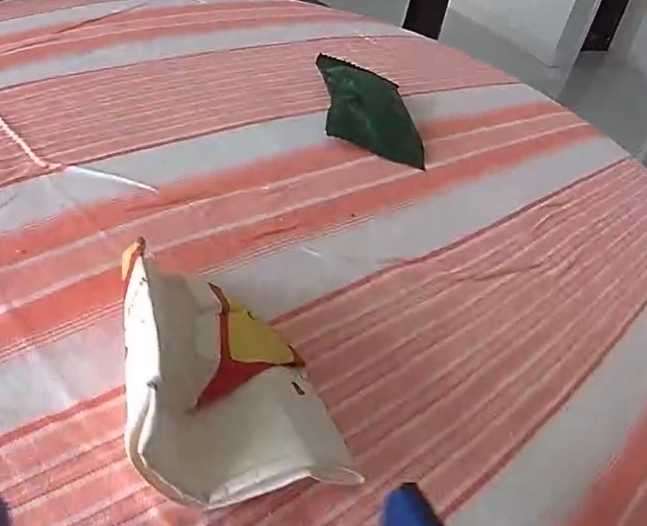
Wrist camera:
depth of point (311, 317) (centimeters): 19.9
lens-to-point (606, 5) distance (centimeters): 305.0
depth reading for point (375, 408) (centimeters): 17.9
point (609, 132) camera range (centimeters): 199.8
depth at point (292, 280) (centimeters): 21.1
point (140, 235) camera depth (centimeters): 20.6
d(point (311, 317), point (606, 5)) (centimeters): 372.2
